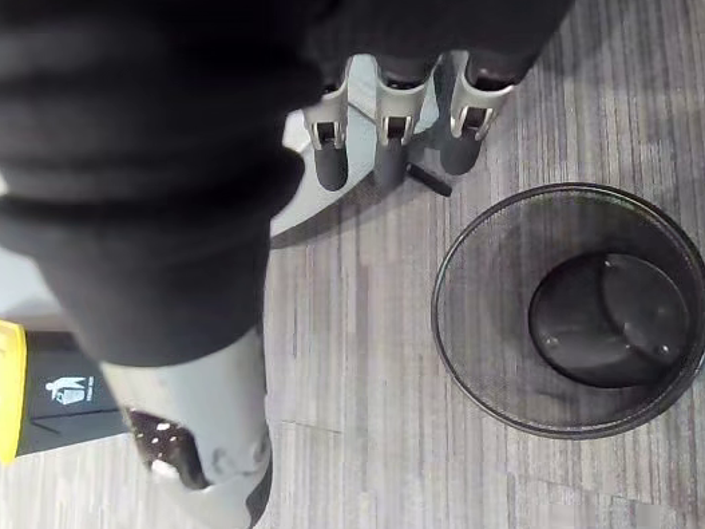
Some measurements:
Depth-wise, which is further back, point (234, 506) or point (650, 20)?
Point (650, 20)
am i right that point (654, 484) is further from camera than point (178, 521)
No
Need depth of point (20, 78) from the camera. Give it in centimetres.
~3.9 centimetres
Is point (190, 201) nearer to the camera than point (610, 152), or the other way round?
Point (190, 201)
